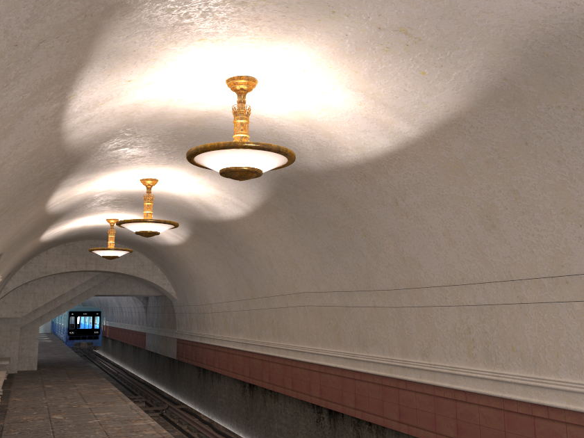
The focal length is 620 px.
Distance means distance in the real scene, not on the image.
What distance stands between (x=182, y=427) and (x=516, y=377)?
1125cm

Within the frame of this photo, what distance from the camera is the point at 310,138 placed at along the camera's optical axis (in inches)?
276

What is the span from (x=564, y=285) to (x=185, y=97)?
399cm

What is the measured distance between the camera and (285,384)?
38.7 feet

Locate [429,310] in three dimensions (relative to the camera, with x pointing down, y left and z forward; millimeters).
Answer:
(1110, -1674, 7546)

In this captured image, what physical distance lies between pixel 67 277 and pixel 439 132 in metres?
16.2

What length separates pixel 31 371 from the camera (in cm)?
1954

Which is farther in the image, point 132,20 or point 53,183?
point 53,183

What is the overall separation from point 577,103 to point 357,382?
5873 millimetres

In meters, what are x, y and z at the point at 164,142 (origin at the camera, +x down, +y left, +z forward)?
(-0.98, 1.63, 7.82)

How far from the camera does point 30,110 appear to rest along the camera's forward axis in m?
4.32

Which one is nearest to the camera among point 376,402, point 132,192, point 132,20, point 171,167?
point 132,20

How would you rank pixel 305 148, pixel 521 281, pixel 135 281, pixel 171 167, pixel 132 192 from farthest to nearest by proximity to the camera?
pixel 135 281, pixel 132 192, pixel 171 167, pixel 305 148, pixel 521 281

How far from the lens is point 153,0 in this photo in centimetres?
369

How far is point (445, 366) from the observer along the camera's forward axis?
24.0ft

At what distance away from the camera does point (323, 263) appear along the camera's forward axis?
9651 millimetres

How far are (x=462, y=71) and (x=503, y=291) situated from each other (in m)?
2.55

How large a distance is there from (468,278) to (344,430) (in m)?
4.17

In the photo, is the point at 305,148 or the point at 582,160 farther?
the point at 305,148

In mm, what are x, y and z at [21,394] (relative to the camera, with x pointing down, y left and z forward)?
(4018, 6212, 14205)

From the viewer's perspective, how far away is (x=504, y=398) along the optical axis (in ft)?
21.0

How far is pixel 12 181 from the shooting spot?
238 inches

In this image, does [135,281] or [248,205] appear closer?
[248,205]
